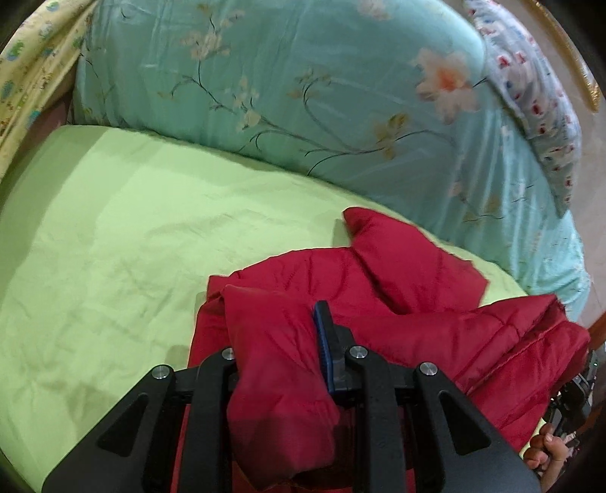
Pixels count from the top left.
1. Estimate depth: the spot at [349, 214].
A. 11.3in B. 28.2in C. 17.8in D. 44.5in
A
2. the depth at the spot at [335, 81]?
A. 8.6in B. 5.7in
A
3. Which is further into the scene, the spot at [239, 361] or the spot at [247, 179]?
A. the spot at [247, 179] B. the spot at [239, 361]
A
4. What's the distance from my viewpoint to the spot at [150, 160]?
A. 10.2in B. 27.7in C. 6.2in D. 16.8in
A
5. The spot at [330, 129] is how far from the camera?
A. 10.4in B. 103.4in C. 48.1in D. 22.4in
A
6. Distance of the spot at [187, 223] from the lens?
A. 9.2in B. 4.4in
A
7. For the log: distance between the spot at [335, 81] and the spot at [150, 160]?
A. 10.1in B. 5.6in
A
